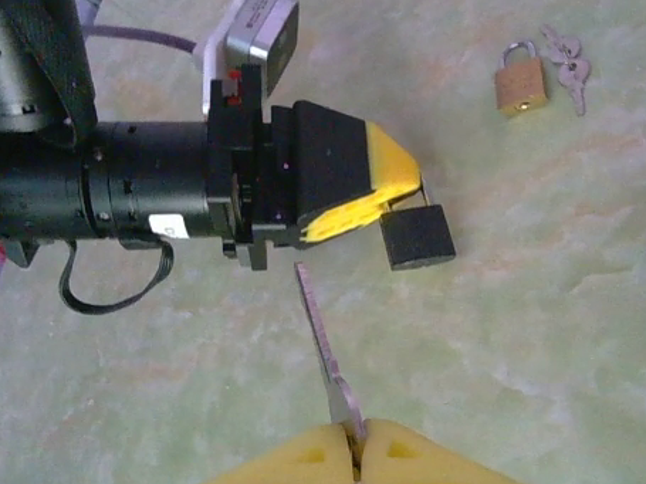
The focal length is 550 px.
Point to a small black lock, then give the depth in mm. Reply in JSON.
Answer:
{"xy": [416, 237], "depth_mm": 266}

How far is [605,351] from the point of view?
21.9 centimetres

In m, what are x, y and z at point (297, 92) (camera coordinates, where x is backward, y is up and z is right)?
(-0.415, 0.112, -0.019)

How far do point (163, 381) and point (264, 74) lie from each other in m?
0.234

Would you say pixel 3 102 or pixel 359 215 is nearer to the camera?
pixel 3 102

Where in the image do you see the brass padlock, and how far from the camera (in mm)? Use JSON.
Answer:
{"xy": [521, 83], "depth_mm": 277}

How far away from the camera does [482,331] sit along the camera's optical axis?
0.841 feet

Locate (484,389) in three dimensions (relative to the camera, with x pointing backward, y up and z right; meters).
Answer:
(-0.246, -0.066, 0.073)

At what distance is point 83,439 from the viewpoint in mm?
441

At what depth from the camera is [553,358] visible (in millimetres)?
232

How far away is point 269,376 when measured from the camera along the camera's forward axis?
1.098ft

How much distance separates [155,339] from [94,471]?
106 millimetres

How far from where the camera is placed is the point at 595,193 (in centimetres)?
24.3

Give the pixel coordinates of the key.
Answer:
[321, 328]

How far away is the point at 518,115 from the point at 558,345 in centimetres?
12.1

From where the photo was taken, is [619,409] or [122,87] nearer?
[619,409]

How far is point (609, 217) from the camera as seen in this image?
0.235 metres

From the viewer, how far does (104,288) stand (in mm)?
501

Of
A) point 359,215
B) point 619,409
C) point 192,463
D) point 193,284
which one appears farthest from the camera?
point 193,284

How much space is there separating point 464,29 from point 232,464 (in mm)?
295
